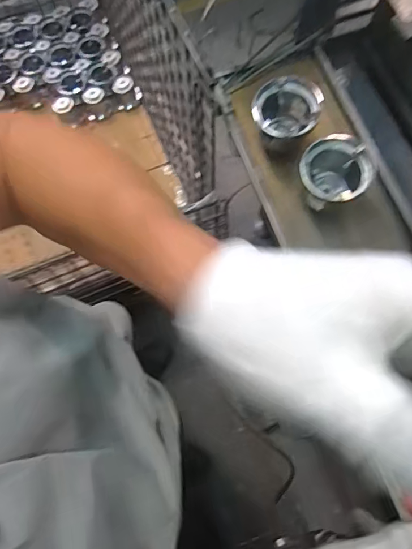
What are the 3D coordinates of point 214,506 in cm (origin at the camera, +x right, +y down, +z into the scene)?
(2.5, 65.9, 119.9)

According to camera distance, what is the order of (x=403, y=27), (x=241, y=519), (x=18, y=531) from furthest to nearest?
1. (x=241, y=519)
2. (x=403, y=27)
3. (x=18, y=531)

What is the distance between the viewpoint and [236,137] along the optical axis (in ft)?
2.21

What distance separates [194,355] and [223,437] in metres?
0.26

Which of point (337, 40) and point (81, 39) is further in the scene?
point (81, 39)

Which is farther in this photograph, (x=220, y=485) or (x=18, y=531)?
(x=220, y=485)

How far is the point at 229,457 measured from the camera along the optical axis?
125.2 centimetres

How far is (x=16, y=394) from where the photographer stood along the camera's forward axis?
0.752ft

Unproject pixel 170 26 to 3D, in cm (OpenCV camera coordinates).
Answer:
(-5.7, -39.4, 67.0)

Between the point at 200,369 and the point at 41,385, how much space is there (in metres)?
1.10

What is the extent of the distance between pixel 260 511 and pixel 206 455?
0.22 meters

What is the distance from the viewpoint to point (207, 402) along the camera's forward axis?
1.31 m

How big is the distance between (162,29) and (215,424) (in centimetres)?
105.4

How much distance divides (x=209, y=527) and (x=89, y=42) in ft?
4.92

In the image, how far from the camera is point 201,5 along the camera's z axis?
1781 millimetres

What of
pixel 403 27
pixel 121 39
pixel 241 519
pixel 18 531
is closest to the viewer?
pixel 18 531

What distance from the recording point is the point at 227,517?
1162mm

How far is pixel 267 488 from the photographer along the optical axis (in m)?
1.18

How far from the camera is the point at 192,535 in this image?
3.823 feet

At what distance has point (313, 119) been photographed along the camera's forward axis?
1.898ft

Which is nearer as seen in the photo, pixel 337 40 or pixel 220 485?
pixel 337 40

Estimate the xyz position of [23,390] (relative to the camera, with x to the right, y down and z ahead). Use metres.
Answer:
(-0.102, 0.065, 0.235)

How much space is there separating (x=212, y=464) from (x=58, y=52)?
1369 mm
